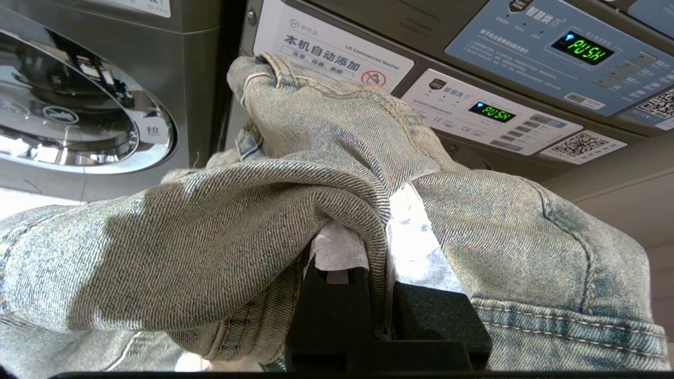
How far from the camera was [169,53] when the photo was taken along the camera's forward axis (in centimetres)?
48.8

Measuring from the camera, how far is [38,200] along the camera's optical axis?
40.87 inches

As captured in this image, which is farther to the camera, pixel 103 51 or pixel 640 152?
pixel 640 152

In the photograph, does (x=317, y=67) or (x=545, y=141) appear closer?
(x=317, y=67)

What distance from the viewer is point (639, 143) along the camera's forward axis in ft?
1.898

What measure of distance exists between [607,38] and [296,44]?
13.80 inches

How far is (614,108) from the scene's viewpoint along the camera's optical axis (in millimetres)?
485

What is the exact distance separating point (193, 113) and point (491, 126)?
52.1 centimetres

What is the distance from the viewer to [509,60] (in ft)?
1.338

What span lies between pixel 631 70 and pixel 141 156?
0.860 metres

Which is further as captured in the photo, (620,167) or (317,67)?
(620,167)

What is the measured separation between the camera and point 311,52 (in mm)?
435

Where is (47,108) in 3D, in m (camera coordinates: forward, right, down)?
(0.624, -0.536, -0.153)

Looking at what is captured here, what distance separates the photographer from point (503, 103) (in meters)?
0.483

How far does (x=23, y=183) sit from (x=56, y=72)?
0.601 metres

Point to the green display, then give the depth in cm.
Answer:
(492, 112), 50.2 cm

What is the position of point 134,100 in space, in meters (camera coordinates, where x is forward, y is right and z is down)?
(0.593, -0.357, -0.158)

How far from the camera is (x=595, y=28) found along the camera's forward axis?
14.16 inches
